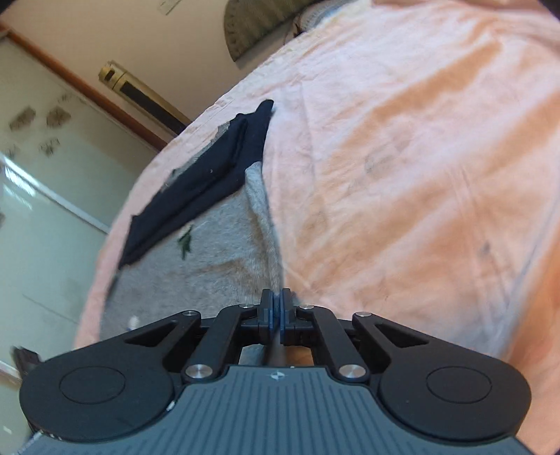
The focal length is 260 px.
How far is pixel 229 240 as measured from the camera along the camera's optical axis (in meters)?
0.230

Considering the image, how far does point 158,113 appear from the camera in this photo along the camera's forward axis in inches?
46.65

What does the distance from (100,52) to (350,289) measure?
1.776 meters

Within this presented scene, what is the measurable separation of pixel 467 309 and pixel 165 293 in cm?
27.9

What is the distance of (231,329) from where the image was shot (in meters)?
0.077

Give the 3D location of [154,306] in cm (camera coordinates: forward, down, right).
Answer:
(27.3, 8.4, -14.2)

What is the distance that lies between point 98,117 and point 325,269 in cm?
176.3

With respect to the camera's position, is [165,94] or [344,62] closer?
[344,62]

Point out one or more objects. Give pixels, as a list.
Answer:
- mirrored wardrobe (42, 209)

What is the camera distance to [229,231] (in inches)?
9.38

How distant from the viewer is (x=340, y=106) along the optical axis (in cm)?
21.8

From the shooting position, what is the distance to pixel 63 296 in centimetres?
74.6

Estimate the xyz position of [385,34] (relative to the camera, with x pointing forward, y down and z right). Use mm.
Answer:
(237, -254, 138)

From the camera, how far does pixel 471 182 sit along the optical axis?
10.2 centimetres

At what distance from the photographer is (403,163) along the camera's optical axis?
0.141 metres

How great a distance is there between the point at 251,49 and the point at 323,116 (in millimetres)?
1263

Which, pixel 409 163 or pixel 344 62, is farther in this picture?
pixel 344 62

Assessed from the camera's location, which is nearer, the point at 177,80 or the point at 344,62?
the point at 344,62
